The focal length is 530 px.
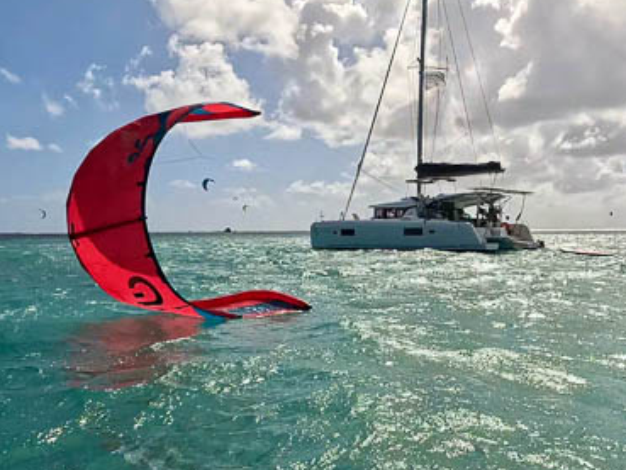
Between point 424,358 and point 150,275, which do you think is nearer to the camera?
point 424,358

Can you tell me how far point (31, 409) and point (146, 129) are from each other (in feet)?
11.4

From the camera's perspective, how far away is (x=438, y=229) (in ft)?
96.0

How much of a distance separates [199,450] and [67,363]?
8.94 ft

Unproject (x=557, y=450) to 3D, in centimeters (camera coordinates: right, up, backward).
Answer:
(144, -127, -310)

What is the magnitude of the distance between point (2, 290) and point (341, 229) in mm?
19698

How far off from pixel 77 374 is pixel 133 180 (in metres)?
2.31

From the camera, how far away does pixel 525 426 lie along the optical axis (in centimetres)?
347

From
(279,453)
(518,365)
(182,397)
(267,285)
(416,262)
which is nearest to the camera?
(279,453)

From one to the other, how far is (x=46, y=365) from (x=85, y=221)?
6.30ft

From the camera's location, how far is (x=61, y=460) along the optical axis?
117 inches

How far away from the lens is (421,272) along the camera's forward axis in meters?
16.5

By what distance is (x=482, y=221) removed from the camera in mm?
31985

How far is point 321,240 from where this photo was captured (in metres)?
31.0

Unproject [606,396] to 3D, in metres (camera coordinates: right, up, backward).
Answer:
(2.32, -1.27, -4.17)

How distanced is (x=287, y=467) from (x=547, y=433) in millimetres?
1703

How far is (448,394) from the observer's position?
4141mm

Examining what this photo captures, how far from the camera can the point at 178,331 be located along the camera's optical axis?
689 centimetres

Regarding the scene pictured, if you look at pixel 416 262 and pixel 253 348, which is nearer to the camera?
pixel 253 348

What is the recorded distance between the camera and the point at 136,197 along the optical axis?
20.5ft

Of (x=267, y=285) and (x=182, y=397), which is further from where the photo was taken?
(x=267, y=285)

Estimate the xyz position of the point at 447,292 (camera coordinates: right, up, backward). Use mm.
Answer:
(2821, -1222, -11191)

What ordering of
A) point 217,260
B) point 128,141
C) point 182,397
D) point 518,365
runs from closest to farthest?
point 182,397 → point 518,365 → point 128,141 → point 217,260
